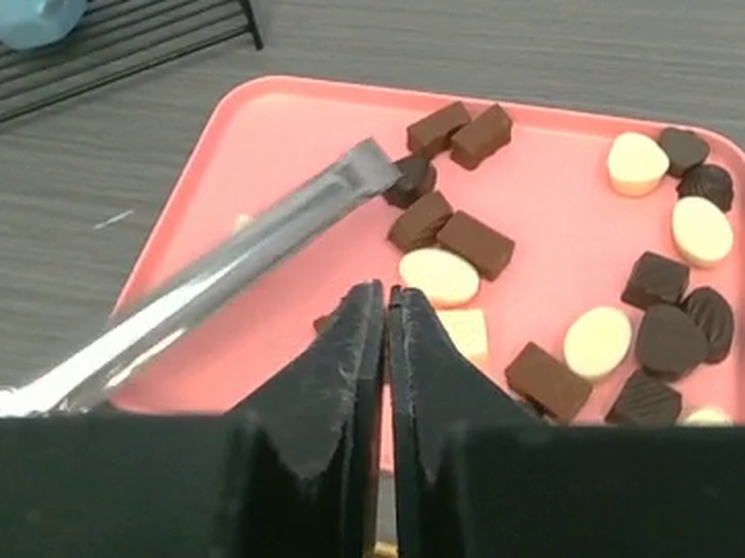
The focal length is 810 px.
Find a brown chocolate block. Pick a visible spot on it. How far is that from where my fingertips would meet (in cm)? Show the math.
Where the fingertips would meet: pixel (384, 309), depth: about 14.9 cm
Brown chocolate block: pixel (466, 234), depth: about 40.7 cm
Ahead = object depth - fingertip depth = 40.7 - 14.9 = 25.8 cm
Right of the fingertips: about 3.7 cm
Down from the fingertips: about -0.7 cm
Straight-line distance = sqrt(ahead^2 + right^2 + down^2) = sqrt(25.8^2 + 3.7^2 + (-0.7)^2) = 26.1 cm
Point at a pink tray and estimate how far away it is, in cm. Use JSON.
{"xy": [544, 191], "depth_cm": 43.5}
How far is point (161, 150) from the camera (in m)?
0.48
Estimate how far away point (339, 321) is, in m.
0.12
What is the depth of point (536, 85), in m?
0.49
